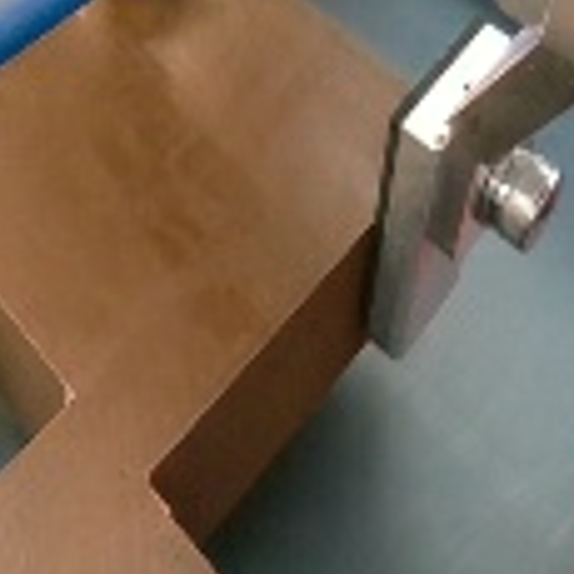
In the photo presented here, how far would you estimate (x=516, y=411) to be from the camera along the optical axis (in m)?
0.160

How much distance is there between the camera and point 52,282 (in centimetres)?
11.6

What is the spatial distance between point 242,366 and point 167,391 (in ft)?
0.037

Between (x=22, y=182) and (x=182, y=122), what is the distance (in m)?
0.029

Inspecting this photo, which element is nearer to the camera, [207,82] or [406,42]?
[207,82]

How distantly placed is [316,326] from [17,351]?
4.7 cm

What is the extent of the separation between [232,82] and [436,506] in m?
0.071

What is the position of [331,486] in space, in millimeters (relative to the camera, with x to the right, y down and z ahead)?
(8, 29, 149)

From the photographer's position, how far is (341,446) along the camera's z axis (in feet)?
0.502

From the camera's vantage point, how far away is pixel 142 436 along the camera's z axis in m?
0.105

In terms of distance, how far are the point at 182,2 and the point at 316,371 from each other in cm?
6.1

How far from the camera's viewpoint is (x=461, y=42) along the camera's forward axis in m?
0.121

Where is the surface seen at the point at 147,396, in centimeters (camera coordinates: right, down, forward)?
(-2.0, 1.2, 10.8)

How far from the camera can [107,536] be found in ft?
0.318

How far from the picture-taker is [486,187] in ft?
0.391

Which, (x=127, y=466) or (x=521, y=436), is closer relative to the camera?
(x=127, y=466)

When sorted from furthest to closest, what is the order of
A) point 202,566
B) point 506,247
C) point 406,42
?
point 406,42, point 506,247, point 202,566

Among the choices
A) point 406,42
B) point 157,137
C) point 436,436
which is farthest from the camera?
point 406,42

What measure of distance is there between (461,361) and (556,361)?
0.020m

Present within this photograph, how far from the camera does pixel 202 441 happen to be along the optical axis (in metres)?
0.111

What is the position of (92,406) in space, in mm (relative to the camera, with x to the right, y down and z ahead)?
(-27, 13, 106)

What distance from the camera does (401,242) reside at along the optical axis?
12.4 centimetres
